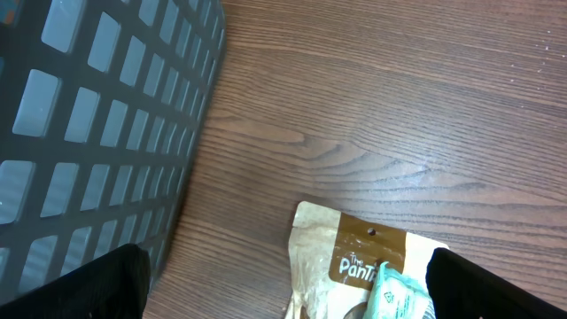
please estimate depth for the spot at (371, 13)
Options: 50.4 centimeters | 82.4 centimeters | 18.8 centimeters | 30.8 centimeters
30.8 centimeters
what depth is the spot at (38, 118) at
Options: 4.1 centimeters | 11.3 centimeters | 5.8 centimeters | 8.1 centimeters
11.3 centimeters
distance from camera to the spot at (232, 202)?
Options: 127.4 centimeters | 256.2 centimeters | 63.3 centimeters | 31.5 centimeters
31.5 centimeters
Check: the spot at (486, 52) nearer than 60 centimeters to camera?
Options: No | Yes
Yes
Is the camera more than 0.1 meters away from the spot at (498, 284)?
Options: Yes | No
No
